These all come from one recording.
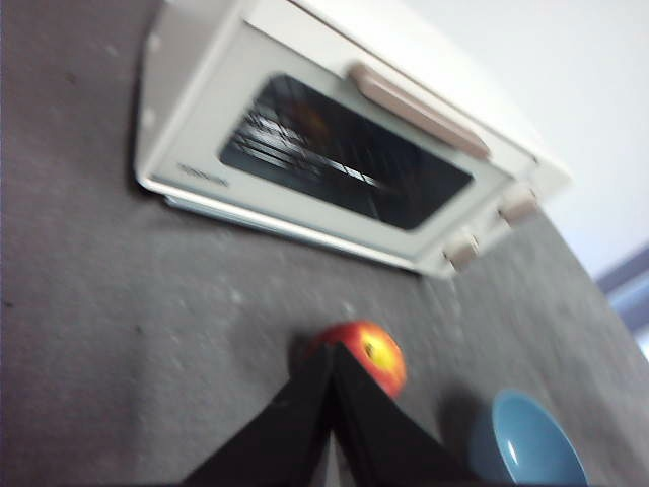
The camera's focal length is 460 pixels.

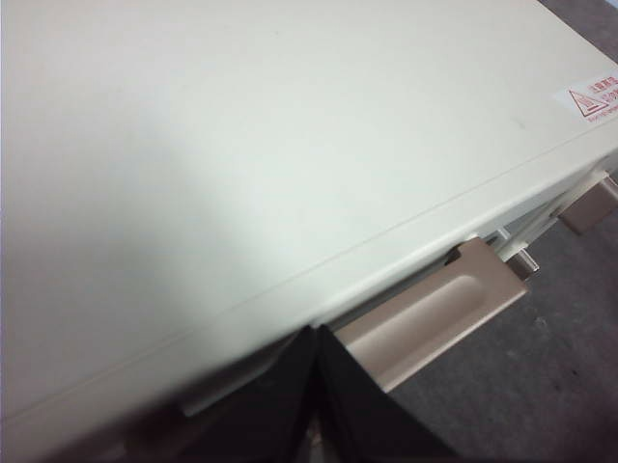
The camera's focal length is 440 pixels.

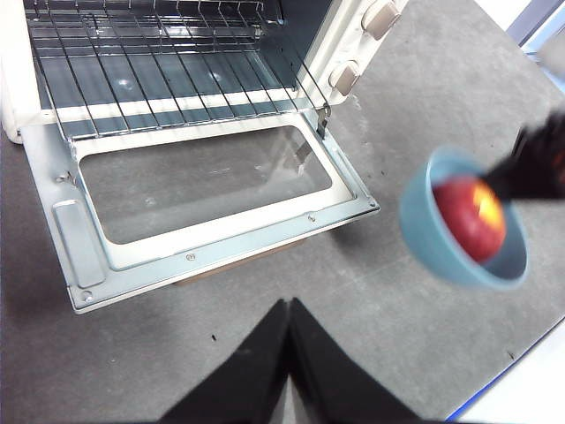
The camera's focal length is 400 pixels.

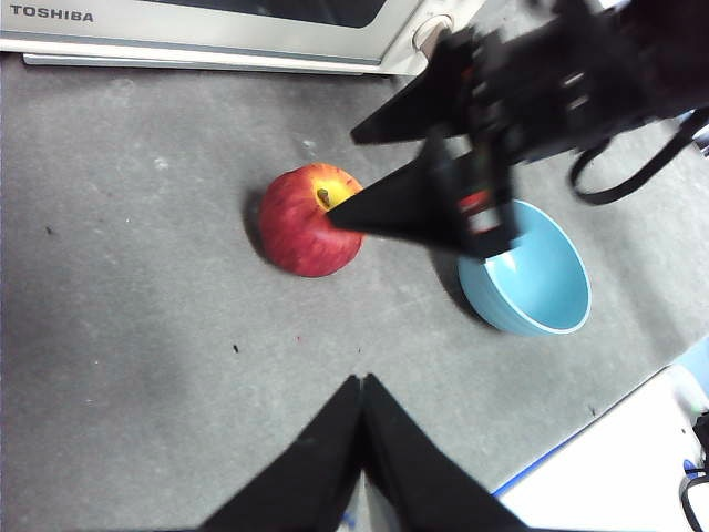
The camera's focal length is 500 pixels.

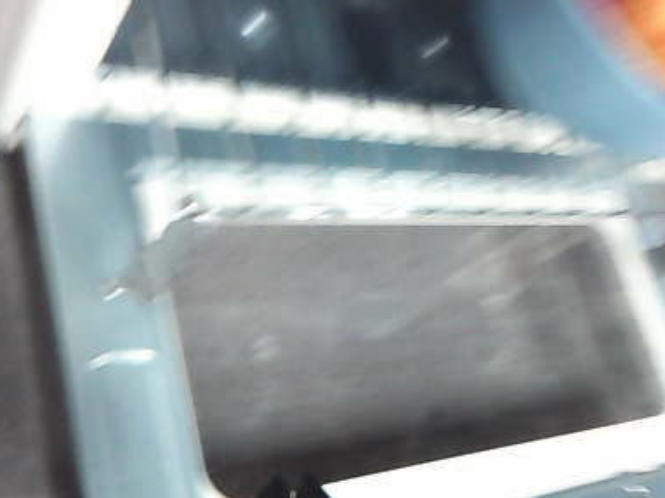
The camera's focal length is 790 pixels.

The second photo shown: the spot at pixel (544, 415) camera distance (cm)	34
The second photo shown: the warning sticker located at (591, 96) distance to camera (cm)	20
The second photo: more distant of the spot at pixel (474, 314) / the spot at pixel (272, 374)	spot at pixel (474, 314)
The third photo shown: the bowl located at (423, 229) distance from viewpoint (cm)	33
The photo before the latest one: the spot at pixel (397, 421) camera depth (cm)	9
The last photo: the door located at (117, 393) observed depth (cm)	21
